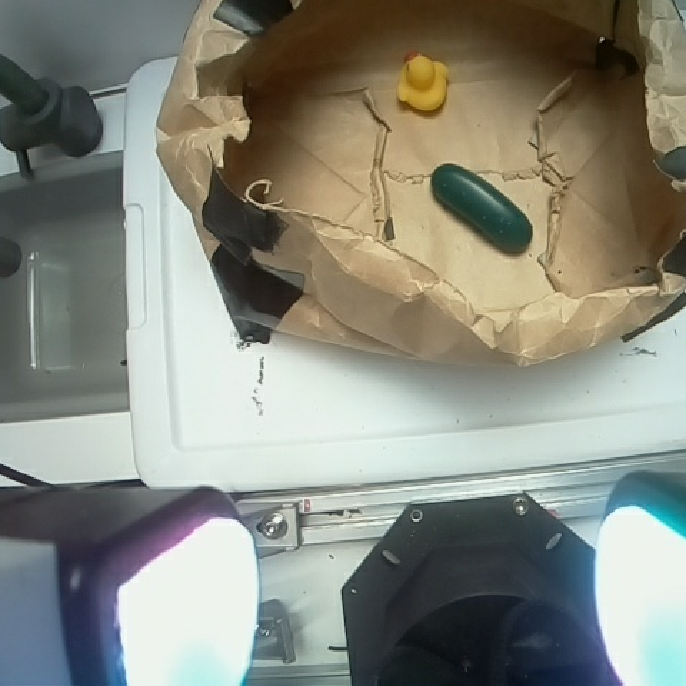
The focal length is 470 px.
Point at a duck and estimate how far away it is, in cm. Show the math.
Pixel: (425, 77)
Opposite edges: (415, 109), (431, 59)
Span in pixels = √((431 − 415)² + (109 − 59)²) = 52 px
True span ≈ 3.0 cm
Distance from the camera = focal length × true span / span in pixels = 470 × 3.0 / 52 = 27.1 cm
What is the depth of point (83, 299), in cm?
29.6
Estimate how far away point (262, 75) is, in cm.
28.6
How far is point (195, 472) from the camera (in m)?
0.281
